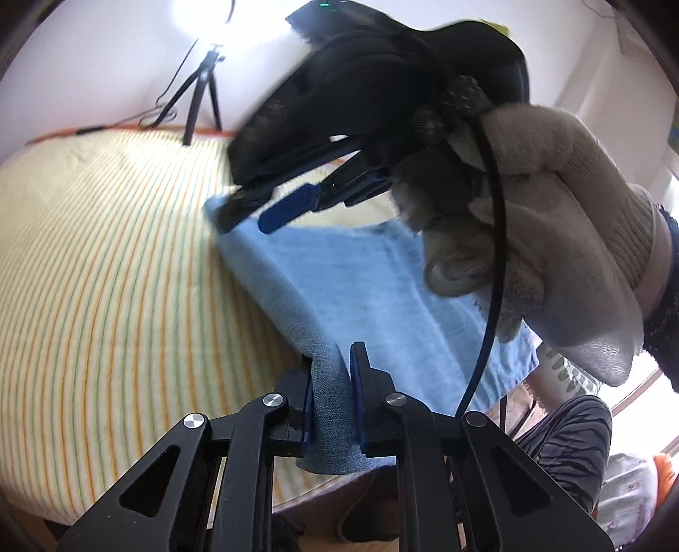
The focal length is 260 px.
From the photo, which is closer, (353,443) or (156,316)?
(353,443)

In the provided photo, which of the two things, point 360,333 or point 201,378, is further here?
point 360,333

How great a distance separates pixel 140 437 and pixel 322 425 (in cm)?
13.2

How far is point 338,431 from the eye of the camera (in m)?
0.091

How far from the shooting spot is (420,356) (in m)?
0.228

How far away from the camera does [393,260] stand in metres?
0.310

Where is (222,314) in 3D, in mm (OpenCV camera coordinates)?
(-99, 31, 210)

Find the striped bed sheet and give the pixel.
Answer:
(105,263)

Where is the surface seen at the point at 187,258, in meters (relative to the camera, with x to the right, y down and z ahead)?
(-0.147, -0.019, 0.228)

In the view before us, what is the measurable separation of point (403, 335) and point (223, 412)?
6.63 inches

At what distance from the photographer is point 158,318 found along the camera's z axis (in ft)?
0.575

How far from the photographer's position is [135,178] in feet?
0.854

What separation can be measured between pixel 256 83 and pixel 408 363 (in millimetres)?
556

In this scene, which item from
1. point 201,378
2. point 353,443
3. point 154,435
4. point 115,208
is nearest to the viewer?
point 353,443

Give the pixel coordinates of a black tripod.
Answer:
[199, 93]

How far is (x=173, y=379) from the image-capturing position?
15.2cm

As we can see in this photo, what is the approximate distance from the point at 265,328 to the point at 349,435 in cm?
14.8

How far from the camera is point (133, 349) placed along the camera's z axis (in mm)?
148

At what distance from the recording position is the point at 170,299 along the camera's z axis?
191 millimetres
